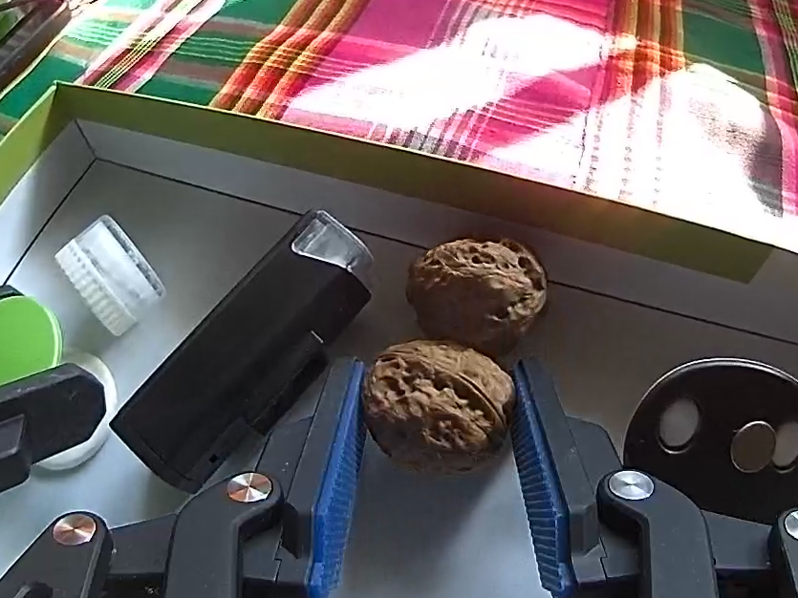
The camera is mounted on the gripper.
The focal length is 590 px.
[request] If this image were split down the middle into two tiles, which tile would lack the black disc at <730, 433>, left or right?
[reply] Left
[request] If this photo is mirrored horizontally, which side of the black disc at <730, 433> will the walnut at <438, 403> be on, left or right?
[reply] Right
